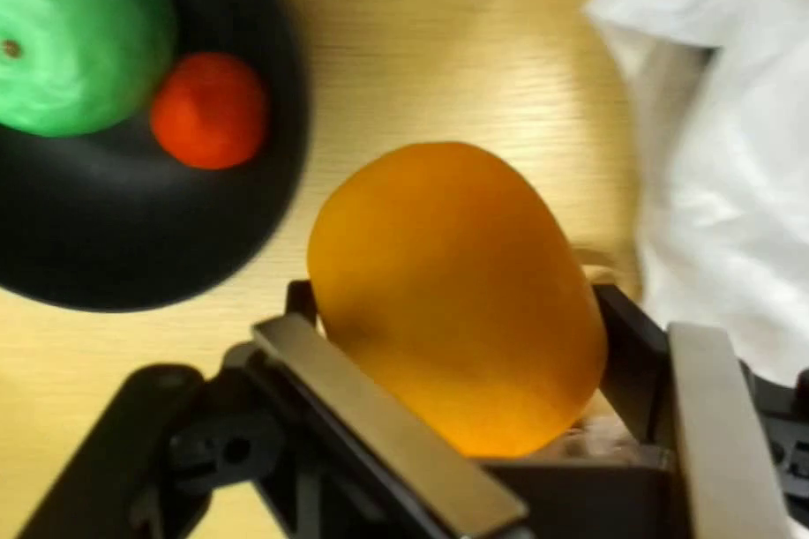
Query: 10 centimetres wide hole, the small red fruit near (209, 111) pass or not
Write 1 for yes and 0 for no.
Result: 1
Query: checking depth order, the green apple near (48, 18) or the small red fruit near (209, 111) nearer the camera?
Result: That's the green apple.
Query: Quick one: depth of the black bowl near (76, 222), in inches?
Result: I'd say 11 inches.
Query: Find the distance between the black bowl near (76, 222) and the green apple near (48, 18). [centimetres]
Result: The distance is about 11 centimetres.
